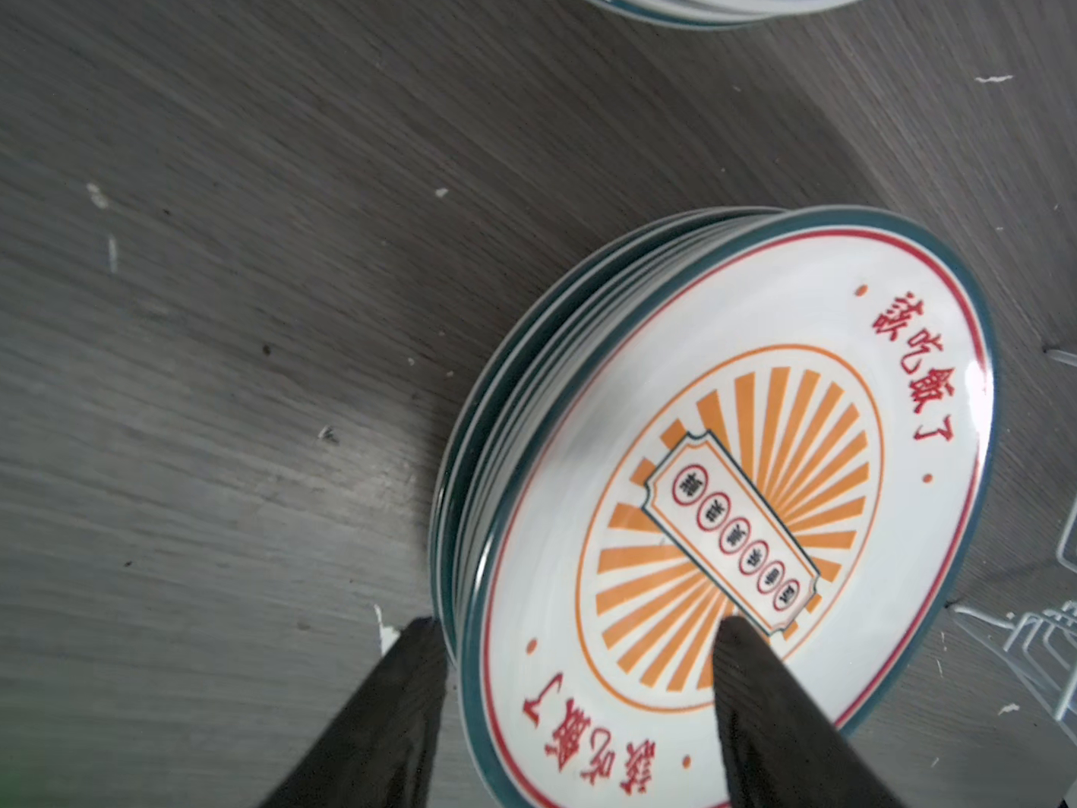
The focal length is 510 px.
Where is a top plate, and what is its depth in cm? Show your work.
Pixel: (806, 358)
Edge pixels: (490, 785), (967, 278)
Size in pixels = √((967 - 490)² + (785 - 278)²) = 696 px
Actual size ≈ 17.2 cm
Depth = focal length · actual size / size in pixels = 510 · 17.2 / 696 = 12.6 cm
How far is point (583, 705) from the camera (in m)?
0.13
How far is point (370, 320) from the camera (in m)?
0.13
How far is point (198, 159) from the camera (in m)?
0.11
